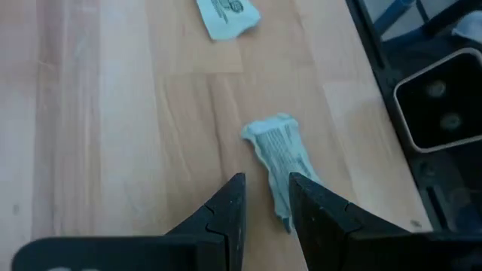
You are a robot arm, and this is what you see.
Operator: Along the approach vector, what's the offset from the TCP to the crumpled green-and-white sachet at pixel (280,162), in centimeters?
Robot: around 0.7 centimeters
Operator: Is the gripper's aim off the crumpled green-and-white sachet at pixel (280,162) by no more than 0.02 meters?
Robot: yes
